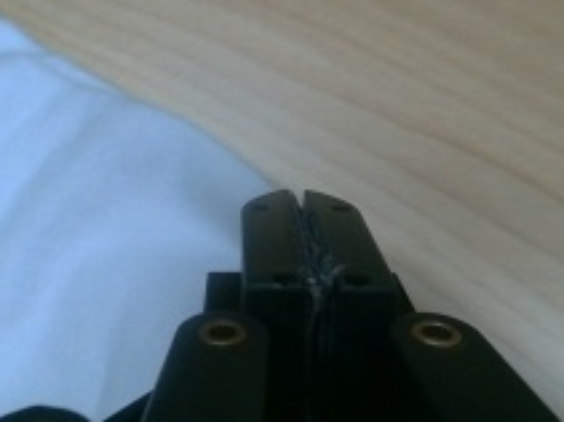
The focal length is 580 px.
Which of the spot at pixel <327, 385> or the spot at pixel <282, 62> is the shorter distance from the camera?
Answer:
the spot at pixel <327, 385>
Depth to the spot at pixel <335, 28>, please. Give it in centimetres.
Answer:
17.8 centimetres
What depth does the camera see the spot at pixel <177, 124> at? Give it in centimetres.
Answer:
16.1 centimetres
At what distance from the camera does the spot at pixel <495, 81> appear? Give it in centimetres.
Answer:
17.1 centimetres
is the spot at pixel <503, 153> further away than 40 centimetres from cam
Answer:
no
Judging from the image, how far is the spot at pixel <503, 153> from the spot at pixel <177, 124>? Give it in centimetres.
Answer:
9.0 centimetres
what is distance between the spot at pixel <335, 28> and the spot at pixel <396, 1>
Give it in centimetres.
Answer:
2.1 centimetres
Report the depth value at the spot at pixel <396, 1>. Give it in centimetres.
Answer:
18.2 centimetres
